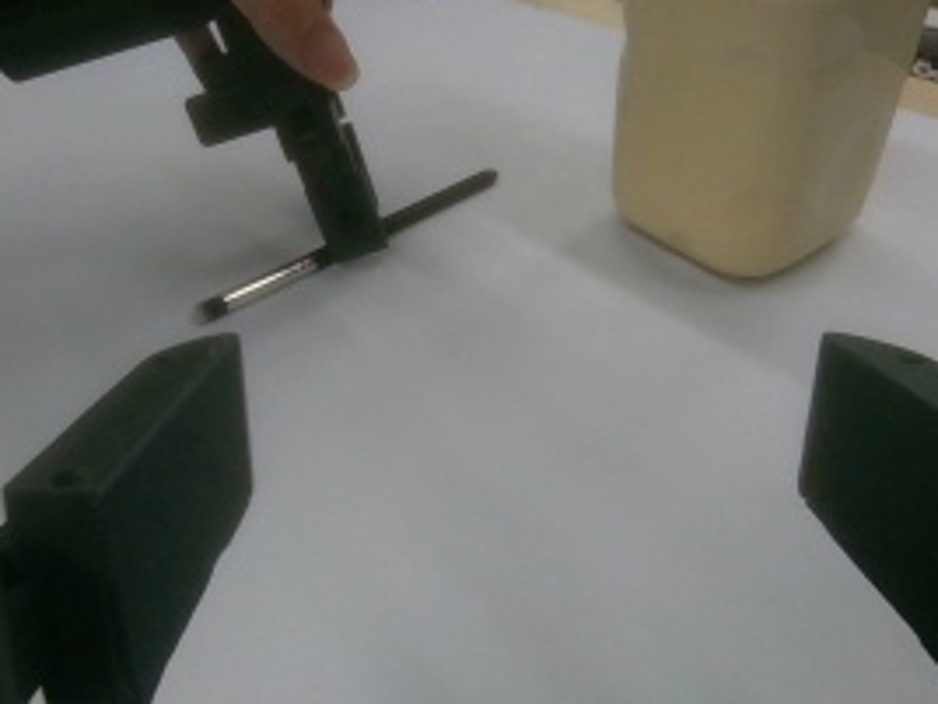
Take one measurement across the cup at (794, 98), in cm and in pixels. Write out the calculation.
Actual size ≈ 9.6 cm
Edge pixels: (619, 73), (892, 113)
Size in the image = √((892 − 619)² + (113 − 73)²) = 276 px
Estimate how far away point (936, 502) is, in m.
0.077
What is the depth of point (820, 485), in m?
0.096
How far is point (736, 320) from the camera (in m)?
0.274
